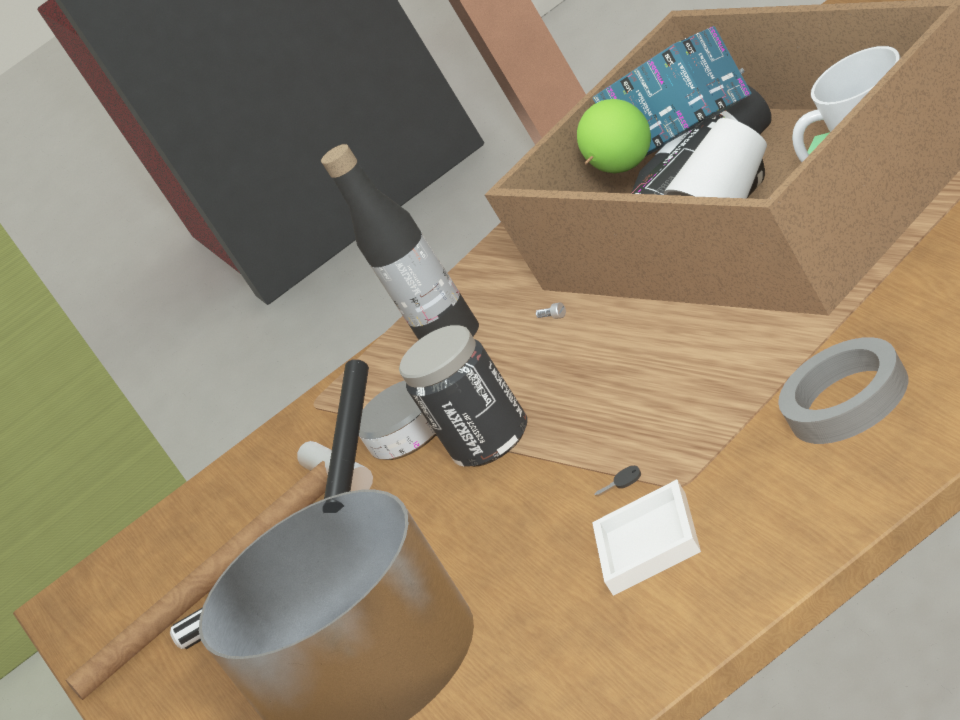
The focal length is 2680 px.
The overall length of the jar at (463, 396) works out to 0.13 metres.
